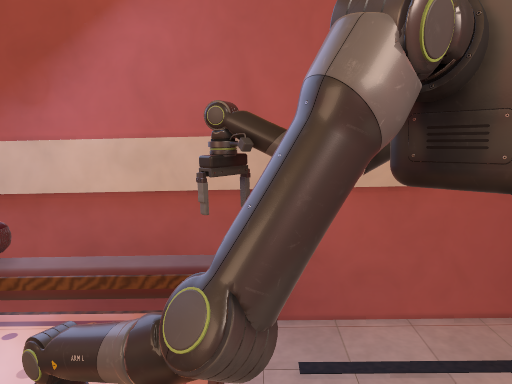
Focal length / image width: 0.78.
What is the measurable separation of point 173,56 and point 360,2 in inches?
95.03

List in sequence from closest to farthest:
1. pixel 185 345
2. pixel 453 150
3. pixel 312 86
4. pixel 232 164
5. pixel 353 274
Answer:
1. pixel 185 345
2. pixel 312 86
3. pixel 453 150
4. pixel 232 164
5. pixel 353 274

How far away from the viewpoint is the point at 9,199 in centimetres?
277.5

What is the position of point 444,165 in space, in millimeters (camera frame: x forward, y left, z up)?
(485, -226, 32)

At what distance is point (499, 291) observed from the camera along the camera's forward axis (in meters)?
2.789

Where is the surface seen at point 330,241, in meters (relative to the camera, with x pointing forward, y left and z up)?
(2.766, -0.510, -0.339)

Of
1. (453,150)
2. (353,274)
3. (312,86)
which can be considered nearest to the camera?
(312,86)

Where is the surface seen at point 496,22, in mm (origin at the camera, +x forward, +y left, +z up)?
(428, -255, 180)

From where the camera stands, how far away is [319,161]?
36.3cm

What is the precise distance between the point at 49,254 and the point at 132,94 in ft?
4.138

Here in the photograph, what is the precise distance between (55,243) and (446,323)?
2748 mm

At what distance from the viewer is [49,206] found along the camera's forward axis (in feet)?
9.108

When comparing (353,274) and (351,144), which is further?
(353,274)

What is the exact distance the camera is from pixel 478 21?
0.427 m

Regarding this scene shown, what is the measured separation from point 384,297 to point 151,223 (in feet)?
5.560

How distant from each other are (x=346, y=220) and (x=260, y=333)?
244.9 centimetres

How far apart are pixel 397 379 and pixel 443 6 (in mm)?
2201

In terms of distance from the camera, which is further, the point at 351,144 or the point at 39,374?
the point at 39,374

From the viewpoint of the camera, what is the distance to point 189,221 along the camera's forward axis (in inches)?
108.99

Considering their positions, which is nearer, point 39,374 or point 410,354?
point 39,374

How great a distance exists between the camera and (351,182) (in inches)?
14.99

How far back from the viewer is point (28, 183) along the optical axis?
268.5 centimetres

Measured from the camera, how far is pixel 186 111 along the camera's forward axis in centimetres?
266.2
